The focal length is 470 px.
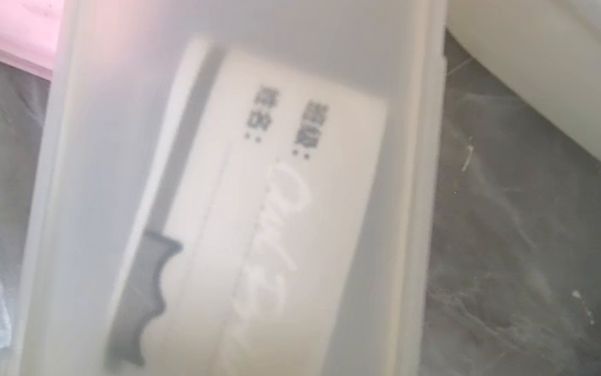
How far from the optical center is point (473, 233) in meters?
0.19

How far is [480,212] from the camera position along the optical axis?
19.3 centimetres

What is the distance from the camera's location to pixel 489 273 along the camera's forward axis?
0.633 ft

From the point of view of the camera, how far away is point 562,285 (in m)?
0.20

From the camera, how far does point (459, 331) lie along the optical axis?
0.19m

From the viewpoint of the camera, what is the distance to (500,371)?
193 millimetres

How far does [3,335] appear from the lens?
14.5cm

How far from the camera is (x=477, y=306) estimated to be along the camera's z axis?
0.19 meters

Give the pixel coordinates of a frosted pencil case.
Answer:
(241, 175)
